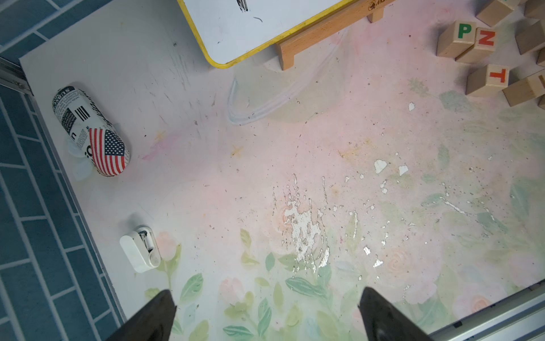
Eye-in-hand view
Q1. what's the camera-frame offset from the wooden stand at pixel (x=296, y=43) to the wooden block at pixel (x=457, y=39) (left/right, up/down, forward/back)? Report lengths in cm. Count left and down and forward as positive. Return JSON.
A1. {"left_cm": -22.5, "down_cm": -1.1, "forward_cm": 1.0}

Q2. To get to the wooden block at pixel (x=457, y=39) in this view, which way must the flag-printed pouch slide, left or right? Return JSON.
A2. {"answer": "right"}

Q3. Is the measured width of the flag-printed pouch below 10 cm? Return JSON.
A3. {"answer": true}

